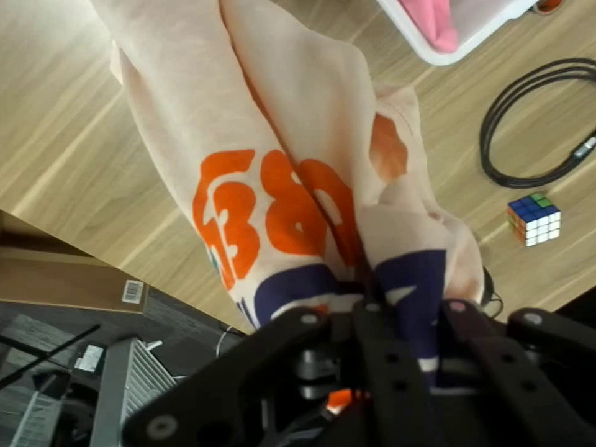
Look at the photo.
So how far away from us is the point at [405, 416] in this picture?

around 78 millimetres

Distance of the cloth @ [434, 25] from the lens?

around 478 millimetres

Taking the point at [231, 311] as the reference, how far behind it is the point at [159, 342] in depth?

around 1187 millimetres

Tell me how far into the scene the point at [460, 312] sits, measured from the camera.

around 125 millimetres

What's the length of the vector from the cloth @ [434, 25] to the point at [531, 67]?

around 236 millimetres

